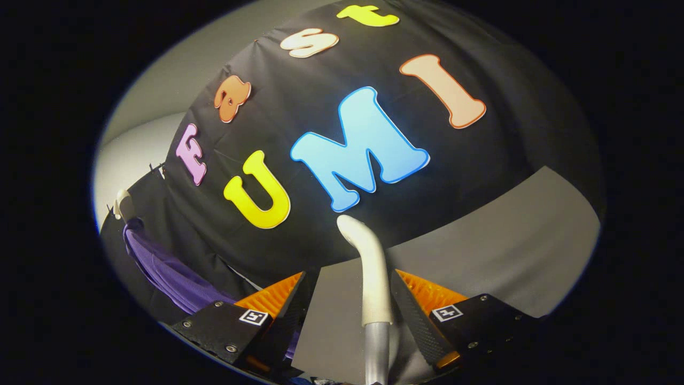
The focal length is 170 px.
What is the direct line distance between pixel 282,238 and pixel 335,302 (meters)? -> 0.496
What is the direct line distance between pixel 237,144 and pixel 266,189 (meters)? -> 0.250
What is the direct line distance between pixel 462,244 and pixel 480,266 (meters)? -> 0.054
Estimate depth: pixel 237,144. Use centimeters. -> 56.8
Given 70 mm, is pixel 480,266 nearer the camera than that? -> nope
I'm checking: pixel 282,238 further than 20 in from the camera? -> yep
